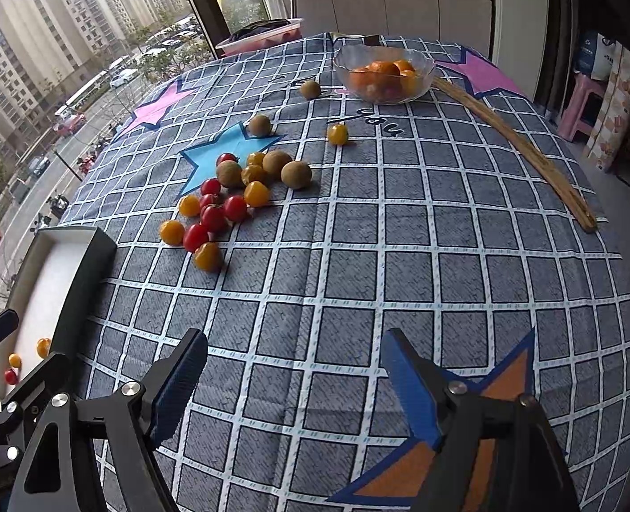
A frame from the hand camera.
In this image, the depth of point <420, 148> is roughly 237 mm.
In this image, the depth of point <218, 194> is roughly 241 mm.
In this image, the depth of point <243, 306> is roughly 185 mm.
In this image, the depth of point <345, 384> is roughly 149 mm.
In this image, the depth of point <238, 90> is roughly 372 mm.
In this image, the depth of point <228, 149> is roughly 286 mm.
